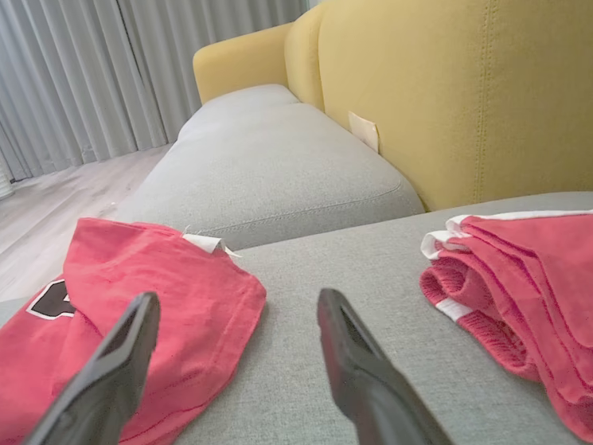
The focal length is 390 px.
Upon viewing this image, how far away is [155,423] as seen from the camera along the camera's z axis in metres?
0.19

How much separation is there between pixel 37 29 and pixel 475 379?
4.12m

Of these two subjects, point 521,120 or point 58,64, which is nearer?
point 521,120

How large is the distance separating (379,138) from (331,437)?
2.552 feet

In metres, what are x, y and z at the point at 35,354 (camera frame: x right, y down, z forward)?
(-0.156, 0.078, 0.206)

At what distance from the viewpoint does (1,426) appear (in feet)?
0.56

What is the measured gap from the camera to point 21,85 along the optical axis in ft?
10.83

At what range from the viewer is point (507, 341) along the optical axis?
9.29 inches

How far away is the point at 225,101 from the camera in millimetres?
2269

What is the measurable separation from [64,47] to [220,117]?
2.51 metres

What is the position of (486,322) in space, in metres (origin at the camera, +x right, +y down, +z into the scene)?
(0.114, 0.061, 0.251)

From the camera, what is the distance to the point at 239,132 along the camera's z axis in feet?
3.71

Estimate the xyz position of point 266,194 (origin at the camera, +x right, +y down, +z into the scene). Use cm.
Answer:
(-5.1, -4.5, 65.8)

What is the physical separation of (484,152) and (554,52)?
12.5 centimetres

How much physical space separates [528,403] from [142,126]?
3892 millimetres

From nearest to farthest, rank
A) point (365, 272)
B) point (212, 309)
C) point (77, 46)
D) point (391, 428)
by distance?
point (391, 428)
point (212, 309)
point (365, 272)
point (77, 46)

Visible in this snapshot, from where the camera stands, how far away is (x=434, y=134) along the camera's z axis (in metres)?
0.63

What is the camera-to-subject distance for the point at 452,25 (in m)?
0.55

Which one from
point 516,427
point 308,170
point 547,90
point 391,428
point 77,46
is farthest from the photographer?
point 77,46

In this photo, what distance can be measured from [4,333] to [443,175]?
23.08 inches

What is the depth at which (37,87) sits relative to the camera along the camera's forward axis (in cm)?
333.2

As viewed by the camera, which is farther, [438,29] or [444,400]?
[438,29]

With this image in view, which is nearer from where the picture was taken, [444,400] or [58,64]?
[444,400]
